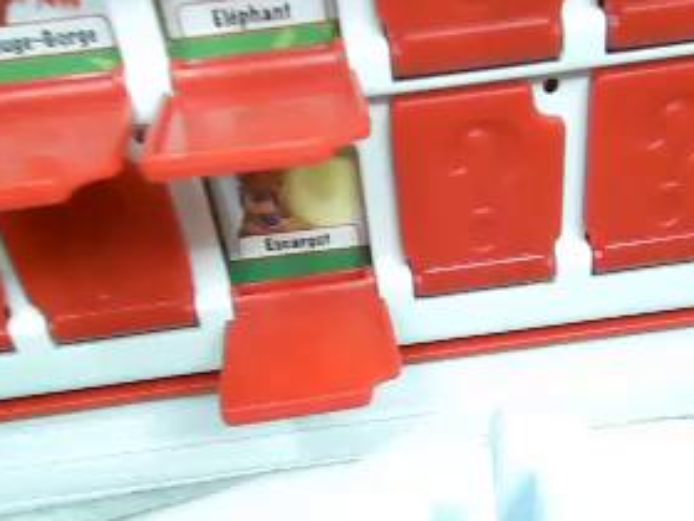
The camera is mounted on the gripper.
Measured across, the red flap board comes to 28 mm.
